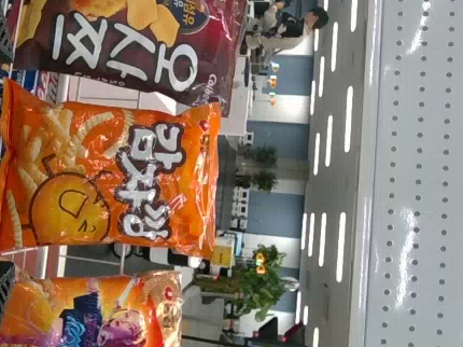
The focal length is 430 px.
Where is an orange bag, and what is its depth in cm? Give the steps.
Position in the image: (92, 174)
Endpoints: (0, 170), (215, 187)
Apparent span = √((215 - 0)² + (187 - 170)²) = 216 px
True span ≈ 22.2 cm
Depth = focal length · true span / apparent span = 430 · 22.2 / 216 = 44.2 cm
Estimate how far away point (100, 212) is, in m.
0.410
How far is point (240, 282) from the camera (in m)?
6.955
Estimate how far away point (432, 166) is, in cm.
42.1
